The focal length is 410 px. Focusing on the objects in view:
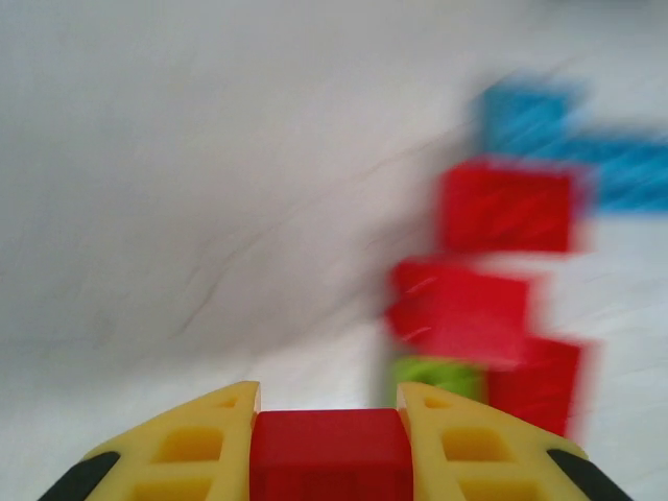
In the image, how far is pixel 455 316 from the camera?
13.1 centimetres

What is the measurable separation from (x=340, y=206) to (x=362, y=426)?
97 mm

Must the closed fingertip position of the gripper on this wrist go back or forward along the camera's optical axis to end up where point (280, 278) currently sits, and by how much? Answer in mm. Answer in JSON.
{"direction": "forward", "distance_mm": 58}

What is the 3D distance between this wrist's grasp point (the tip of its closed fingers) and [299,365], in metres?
0.061

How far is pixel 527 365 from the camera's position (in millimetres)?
148

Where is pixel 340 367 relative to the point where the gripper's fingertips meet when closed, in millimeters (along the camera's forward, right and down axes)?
(62, 4, 9)

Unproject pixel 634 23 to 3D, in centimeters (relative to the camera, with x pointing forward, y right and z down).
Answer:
(18.3, 13.7, -10.3)

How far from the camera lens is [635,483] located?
0.183 m

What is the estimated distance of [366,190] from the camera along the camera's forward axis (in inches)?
6.19

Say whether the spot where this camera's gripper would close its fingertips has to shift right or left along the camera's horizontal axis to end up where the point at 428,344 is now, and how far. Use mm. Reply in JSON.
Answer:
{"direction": "right", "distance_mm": 31}

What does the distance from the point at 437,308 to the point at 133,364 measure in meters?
0.105

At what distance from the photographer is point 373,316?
15.8 cm

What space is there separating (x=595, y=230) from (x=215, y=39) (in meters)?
0.175

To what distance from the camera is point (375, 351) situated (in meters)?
0.158

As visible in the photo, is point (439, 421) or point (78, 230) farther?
point (78, 230)

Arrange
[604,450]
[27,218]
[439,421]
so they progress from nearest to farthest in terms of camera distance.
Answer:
[439,421] → [27,218] → [604,450]

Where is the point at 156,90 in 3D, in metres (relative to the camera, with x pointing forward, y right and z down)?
(0.142, -0.060, -0.056)

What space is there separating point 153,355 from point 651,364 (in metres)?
0.213

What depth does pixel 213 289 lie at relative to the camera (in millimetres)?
146

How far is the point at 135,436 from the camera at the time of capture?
65 mm

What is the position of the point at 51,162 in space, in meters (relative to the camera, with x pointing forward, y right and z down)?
(0.135, -0.092, -0.030)

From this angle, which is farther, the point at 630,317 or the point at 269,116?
the point at 630,317

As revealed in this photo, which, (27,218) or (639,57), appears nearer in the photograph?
(27,218)

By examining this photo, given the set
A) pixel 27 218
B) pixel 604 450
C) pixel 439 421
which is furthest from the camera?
pixel 604 450

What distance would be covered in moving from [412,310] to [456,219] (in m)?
0.036

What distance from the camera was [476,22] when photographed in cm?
16.7

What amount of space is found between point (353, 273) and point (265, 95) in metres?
0.073
